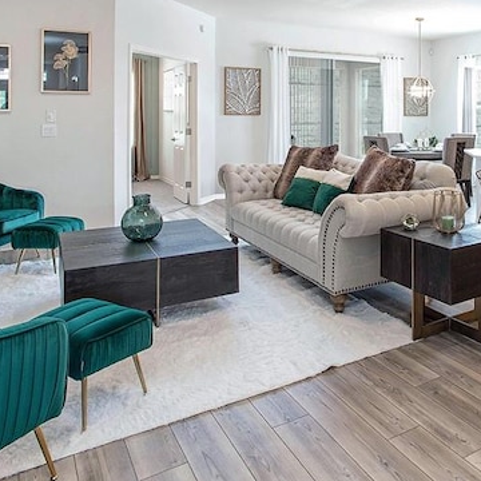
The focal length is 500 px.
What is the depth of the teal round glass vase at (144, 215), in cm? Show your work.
Edges: (142, 193), (142, 242)
Real size ≈ 33.5 cm
Size in pixels = 242 - 193 = 49 px
Depth = focal length × real size / size in pixels = 500 × 33.5 / 49 = 341.8 cm
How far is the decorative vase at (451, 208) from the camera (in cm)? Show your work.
Edges: (449, 189), (449, 234)
Real size ≈ 28.5 cm
Size in pixels = 234 - 189 = 45 px
Depth = focal length × real size / size in pixels = 500 × 28.5 / 45 = 316.7 cm
